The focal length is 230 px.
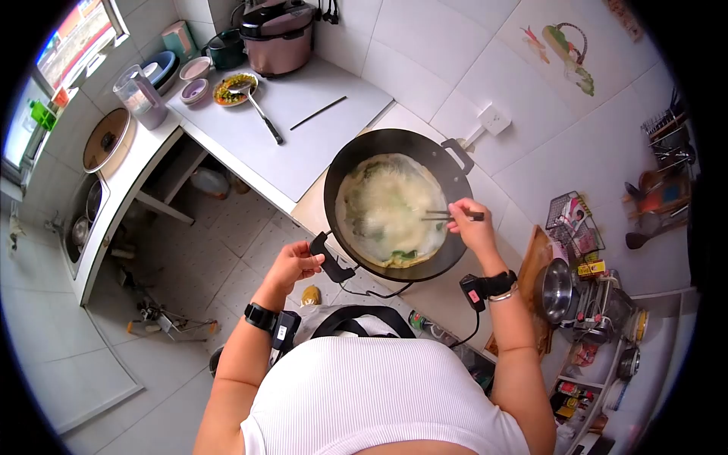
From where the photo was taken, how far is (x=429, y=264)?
1.774ft

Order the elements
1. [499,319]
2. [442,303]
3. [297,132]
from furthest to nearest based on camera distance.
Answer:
[297,132] > [442,303] > [499,319]

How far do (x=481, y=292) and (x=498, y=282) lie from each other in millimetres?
35

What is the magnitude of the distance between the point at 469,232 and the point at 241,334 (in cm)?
41.9

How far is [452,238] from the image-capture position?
549 mm

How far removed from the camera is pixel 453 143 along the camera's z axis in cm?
52.1

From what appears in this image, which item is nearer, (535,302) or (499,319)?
(499,319)

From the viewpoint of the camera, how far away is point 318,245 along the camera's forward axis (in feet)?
1.428

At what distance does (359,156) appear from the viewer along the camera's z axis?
0.600 meters

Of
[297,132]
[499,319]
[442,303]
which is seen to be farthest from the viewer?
[297,132]

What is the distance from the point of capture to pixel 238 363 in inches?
11.61

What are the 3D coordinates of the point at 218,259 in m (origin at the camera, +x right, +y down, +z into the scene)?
(-0.784, 0.154, 1.214)

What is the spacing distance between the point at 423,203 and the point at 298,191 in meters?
0.353

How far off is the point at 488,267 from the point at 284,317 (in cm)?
34.9

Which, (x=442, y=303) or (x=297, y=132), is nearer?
(x=442, y=303)

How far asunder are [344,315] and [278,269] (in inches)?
5.65

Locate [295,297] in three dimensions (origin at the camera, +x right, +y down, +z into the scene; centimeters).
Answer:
(-31.3, 35.9, 124.6)

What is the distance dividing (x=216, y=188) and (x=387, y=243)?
1.089 metres

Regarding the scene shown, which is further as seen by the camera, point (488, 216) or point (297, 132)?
point (297, 132)

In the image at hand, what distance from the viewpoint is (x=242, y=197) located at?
51.58 inches

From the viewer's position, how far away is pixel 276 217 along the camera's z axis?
4.288ft

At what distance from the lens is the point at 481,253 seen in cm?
35.3

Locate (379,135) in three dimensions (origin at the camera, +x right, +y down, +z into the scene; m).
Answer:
(0.082, -0.290, 0.641)
